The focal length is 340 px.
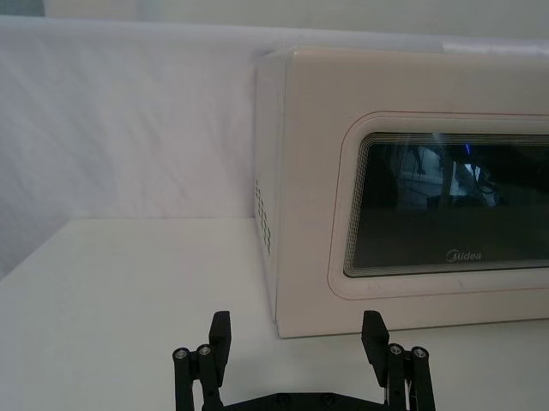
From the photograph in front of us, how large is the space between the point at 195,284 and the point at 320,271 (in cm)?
17.9

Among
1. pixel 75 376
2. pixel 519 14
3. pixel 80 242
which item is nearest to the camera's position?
pixel 75 376

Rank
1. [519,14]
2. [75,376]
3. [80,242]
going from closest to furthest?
[75,376] < [80,242] < [519,14]

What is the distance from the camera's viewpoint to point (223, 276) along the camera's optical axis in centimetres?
41.2

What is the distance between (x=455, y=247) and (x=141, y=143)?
17.16 inches

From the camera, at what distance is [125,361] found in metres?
0.289

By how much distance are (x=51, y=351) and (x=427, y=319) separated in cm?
33.7

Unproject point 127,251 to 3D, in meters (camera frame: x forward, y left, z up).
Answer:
(0.454, 0.201, -0.061)

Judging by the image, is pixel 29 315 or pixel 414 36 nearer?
pixel 29 315

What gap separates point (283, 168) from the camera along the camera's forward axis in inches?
9.53

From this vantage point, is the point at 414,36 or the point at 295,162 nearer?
the point at 295,162

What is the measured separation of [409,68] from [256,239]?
336 mm

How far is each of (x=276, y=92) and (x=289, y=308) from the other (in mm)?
179

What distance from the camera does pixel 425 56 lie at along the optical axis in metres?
0.221

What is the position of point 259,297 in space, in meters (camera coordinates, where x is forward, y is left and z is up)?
(0.376, 0.020, -0.102)

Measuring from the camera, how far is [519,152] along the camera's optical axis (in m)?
0.262

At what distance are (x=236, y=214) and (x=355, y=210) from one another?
33.1cm

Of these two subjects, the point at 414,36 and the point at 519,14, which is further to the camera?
the point at 519,14

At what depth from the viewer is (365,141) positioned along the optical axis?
0.239 meters

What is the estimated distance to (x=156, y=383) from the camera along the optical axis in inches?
10.68

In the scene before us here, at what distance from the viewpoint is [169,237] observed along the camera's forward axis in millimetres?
494

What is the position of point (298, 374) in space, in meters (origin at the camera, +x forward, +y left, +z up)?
(0.280, -0.018, -0.140)

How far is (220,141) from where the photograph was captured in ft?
1.701
